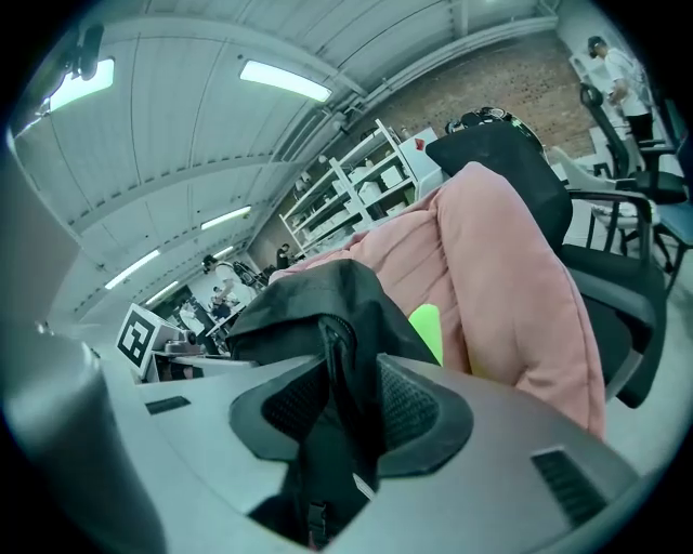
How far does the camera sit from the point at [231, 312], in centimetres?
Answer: 210.5 cm
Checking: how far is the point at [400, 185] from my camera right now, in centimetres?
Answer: 224.5 cm
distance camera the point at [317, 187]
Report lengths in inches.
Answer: 118.0 in
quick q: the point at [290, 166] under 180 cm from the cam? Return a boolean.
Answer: false
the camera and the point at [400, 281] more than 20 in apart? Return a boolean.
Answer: false
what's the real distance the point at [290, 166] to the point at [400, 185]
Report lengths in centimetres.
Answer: 273.6 cm
